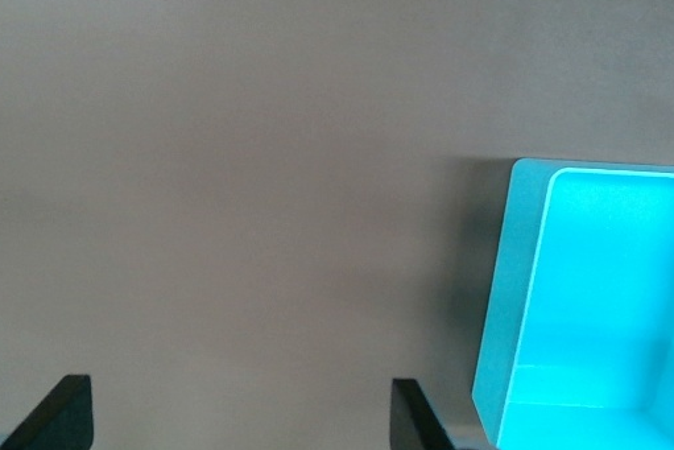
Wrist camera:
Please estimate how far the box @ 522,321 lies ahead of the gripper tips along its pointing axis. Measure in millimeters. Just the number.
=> 311
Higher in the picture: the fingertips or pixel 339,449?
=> the fingertips
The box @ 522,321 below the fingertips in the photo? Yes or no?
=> no
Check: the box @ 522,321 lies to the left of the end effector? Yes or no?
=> no
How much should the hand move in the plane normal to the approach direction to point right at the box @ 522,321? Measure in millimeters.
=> right 246, then down 89
